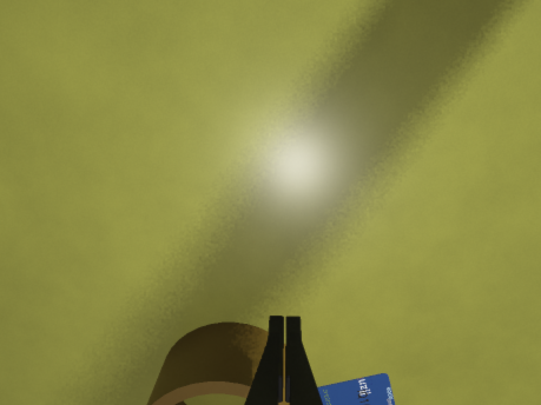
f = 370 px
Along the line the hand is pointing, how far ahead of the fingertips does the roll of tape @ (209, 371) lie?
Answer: 0.010 metres
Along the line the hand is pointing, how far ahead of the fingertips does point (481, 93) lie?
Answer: 0.056 metres
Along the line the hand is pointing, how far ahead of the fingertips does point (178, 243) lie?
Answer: 0.051 metres
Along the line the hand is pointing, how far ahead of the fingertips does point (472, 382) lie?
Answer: 0.055 metres
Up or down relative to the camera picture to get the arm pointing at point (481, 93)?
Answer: up
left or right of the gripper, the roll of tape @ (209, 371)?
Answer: left
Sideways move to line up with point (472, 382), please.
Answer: right: 0.123 metres
